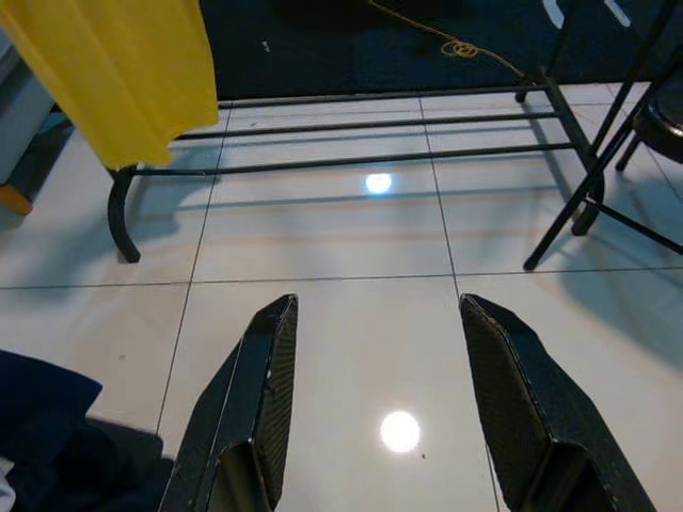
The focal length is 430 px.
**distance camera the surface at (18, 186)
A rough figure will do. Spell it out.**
One hundred six centimetres

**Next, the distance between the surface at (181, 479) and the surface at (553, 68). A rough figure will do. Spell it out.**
One hundred thirty-nine centimetres

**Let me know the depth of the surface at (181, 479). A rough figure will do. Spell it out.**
Six centimetres

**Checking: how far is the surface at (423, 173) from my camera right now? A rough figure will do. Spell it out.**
One hundred two centimetres

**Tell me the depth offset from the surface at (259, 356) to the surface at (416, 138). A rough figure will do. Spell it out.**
One hundred one centimetres

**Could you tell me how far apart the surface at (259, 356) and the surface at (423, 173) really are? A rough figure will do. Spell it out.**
Ninety-eight centimetres

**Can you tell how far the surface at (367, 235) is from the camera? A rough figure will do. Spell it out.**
Ninety-one centimetres

